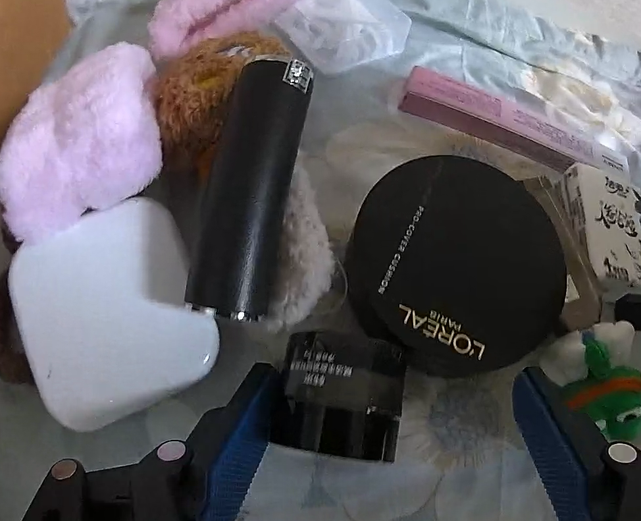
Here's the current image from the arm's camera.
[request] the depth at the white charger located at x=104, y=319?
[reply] 112 mm
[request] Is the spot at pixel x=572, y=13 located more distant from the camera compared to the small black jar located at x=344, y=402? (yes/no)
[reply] yes
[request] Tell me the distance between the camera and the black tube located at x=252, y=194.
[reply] 114 mm
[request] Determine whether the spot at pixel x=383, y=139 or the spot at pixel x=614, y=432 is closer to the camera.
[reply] the spot at pixel x=614, y=432
